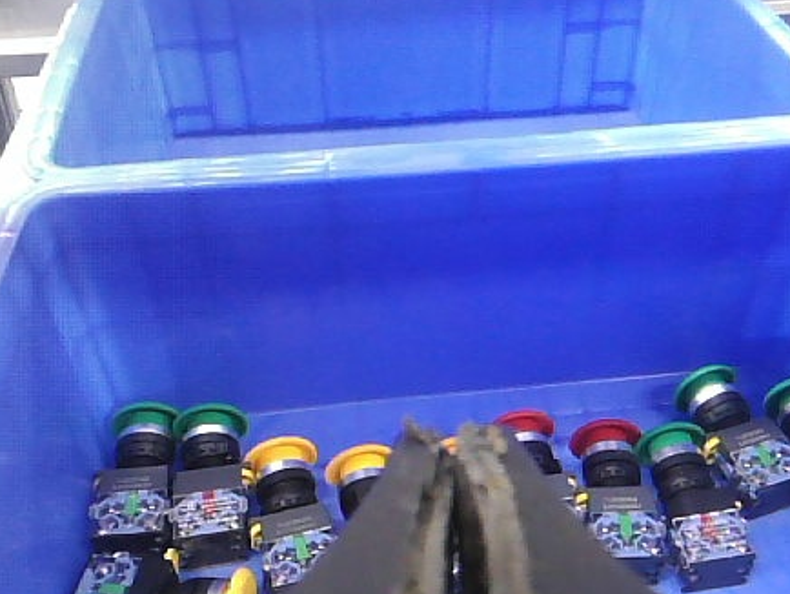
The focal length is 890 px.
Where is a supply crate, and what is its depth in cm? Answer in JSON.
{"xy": [208, 51], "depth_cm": 70.7}
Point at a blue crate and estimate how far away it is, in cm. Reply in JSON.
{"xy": [363, 292], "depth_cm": 46.3}
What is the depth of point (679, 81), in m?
0.667
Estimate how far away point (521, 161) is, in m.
0.428
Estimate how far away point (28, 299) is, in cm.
38.3
